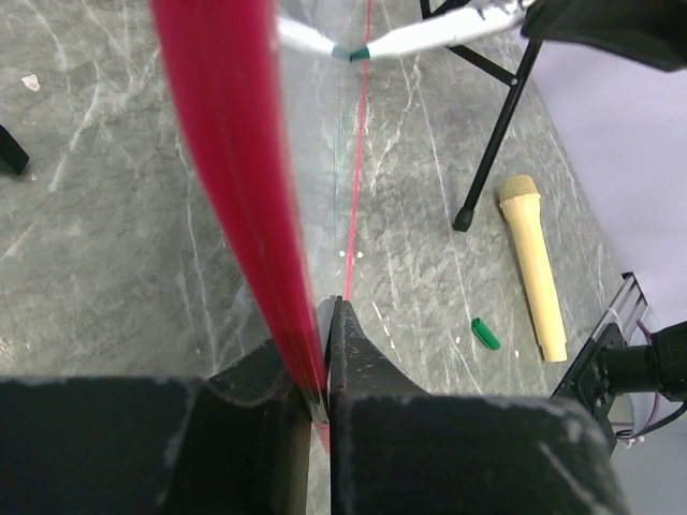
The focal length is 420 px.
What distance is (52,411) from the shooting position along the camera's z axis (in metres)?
0.034

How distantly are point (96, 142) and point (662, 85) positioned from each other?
2.679 feet

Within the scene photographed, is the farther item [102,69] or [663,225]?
[663,225]

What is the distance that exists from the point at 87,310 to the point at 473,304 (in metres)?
0.366

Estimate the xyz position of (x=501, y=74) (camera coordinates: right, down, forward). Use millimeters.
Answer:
(162, -188, 423)

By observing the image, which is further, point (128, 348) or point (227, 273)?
point (227, 273)

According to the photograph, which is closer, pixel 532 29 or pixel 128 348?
pixel 532 29

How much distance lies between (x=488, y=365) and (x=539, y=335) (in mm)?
108

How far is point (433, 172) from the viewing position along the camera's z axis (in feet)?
1.574

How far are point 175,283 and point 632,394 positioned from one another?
2.287 feet

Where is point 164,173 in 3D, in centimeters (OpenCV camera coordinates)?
(-12.0, -5.9, 28.4)

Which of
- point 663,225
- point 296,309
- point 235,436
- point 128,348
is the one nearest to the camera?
point 235,436

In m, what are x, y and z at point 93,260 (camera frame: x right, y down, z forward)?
(-0.144, 0.000, 0.242)

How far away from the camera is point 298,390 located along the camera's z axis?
0.244 ft

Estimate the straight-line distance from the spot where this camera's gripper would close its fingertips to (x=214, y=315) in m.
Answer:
0.152

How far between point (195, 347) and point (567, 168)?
28.38 inches

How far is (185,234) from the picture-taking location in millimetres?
280

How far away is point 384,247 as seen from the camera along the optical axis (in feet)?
1.303

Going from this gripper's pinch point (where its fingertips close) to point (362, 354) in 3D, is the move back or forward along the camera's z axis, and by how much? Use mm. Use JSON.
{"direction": "back", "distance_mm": 53}

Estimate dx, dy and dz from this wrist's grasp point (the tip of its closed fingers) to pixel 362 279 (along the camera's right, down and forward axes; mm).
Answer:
(24, -1, 219)

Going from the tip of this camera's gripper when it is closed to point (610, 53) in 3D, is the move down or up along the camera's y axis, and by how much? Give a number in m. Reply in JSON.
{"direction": "up", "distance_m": 0.095}

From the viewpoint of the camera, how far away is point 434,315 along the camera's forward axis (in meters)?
0.414

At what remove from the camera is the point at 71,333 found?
0.741 feet

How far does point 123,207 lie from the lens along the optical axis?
0.855ft

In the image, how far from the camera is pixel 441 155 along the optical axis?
0.501 metres

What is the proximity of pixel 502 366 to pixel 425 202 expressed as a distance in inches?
7.86

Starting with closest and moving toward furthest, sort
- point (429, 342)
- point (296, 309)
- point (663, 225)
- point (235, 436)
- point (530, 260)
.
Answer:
point (235, 436), point (296, 309), point (429, 342), point (530, 260), point (663, 225)
